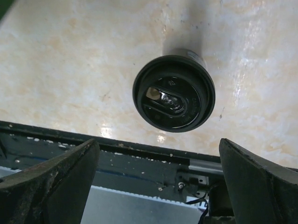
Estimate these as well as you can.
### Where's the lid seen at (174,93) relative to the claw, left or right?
Right, judging by the image.

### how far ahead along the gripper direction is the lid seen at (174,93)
Roughly 0.063m.

